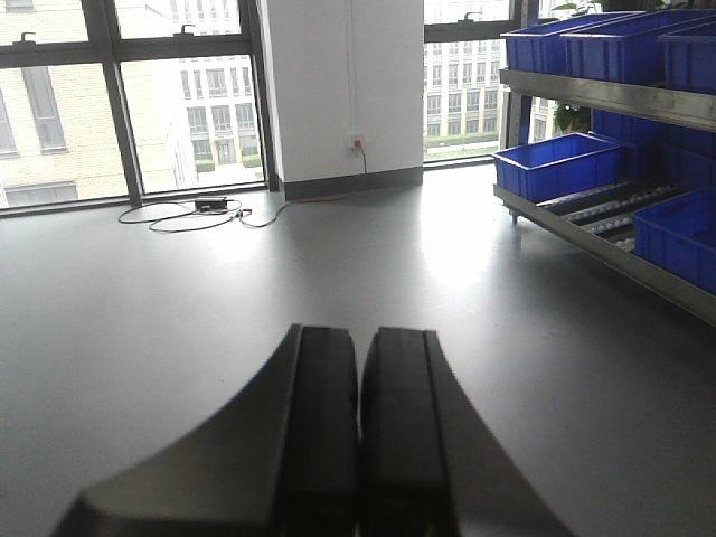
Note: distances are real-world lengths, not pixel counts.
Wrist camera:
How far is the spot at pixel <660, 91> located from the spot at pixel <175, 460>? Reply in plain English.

Straight-line distance, the spot at pixel <660, 91> to the spot at pixel <175, 460>: 1823 mm.

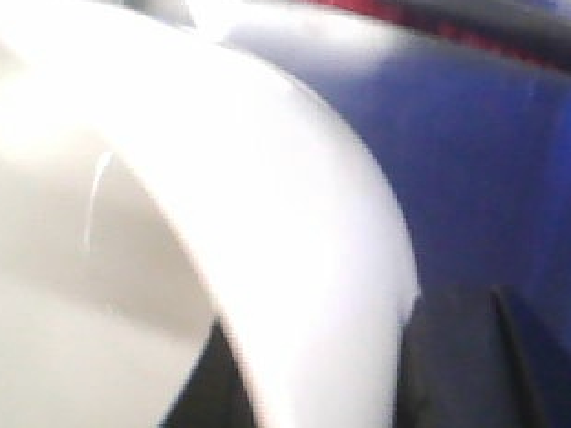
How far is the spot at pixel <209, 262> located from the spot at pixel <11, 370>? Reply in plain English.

Straight-line distance, the spot at pixel <209, 262> to the spot at pixel <11, 370>: 115 mm.

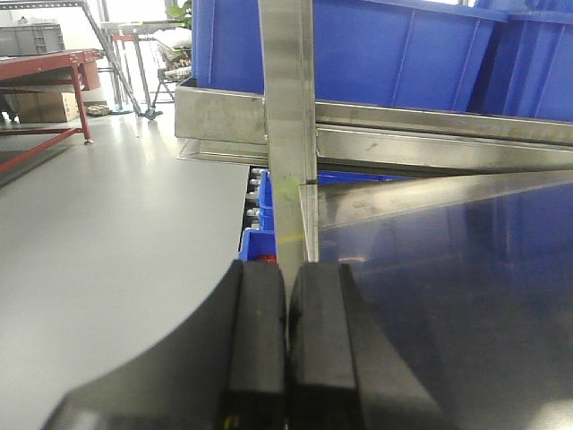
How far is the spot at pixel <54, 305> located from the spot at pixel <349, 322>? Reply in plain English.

Straight-line distance, the spot at pixel <54, 305> to the spot at pixel <349, 322>: 1904 mm.

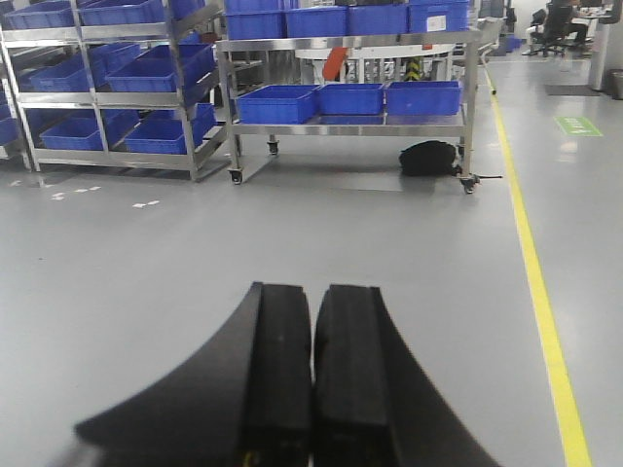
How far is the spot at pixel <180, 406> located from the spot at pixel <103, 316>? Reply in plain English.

Straight-line distance, the spot at pixel <180, 406> to the spot at pixel <103, 316>: 1943 mm.

